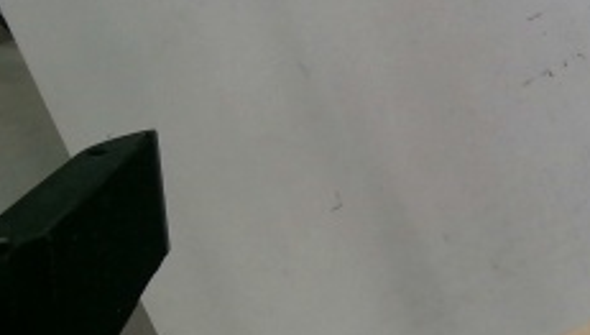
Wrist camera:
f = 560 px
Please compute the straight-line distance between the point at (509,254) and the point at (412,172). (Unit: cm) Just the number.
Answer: 6.1
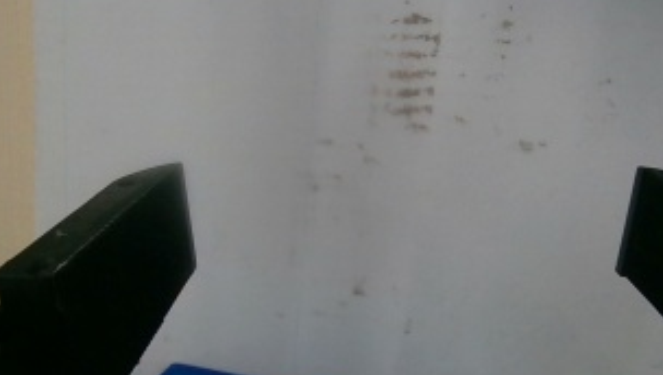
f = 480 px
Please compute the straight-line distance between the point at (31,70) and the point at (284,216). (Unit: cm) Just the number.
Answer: 20.9
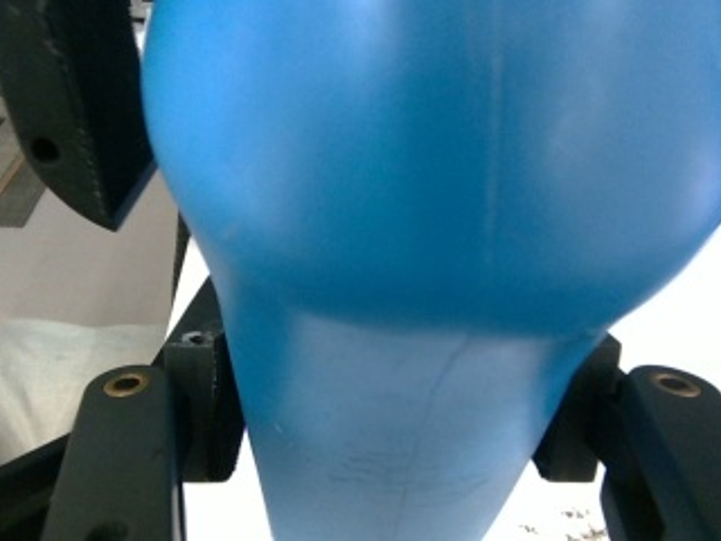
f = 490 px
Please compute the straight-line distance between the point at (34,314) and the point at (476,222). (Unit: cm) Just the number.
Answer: 119.6
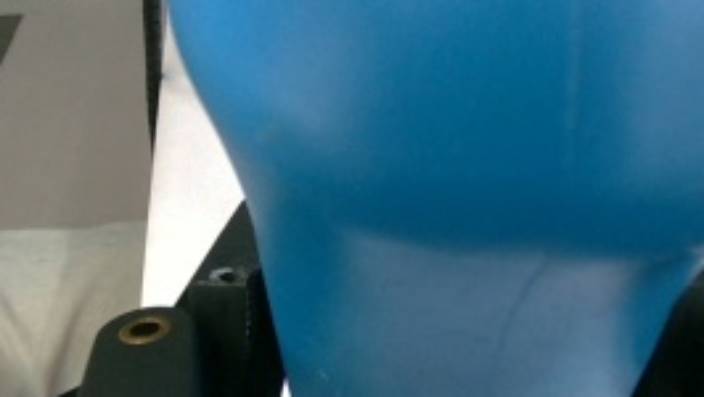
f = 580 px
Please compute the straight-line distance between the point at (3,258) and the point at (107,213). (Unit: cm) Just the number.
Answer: 70.3
